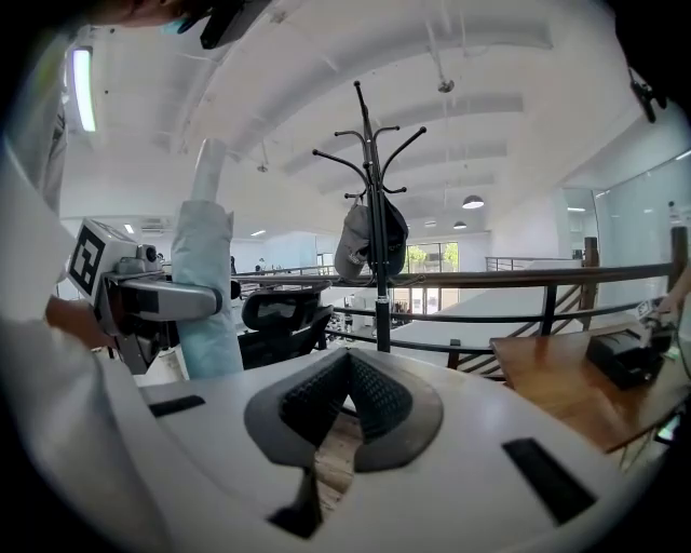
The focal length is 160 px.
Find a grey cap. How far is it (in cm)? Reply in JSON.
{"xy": [353, 246], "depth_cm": 52.9}
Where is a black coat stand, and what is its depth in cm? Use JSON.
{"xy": [375, 189], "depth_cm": 51.0}
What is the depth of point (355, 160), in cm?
333.8
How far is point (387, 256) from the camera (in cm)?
52.6
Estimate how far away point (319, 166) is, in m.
3.443
